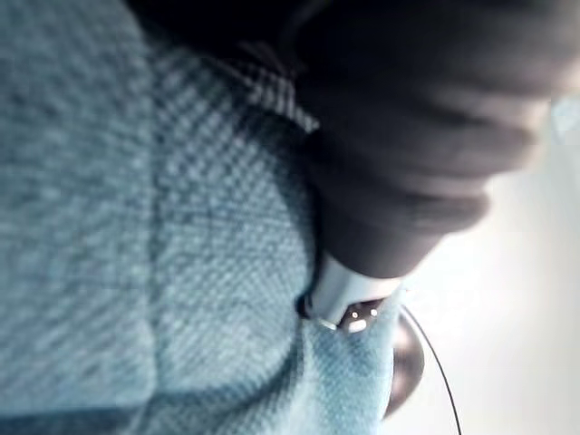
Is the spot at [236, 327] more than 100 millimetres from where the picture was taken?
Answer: No
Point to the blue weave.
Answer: [137, 227]
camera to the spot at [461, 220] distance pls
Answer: 62 millimetres
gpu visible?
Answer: No
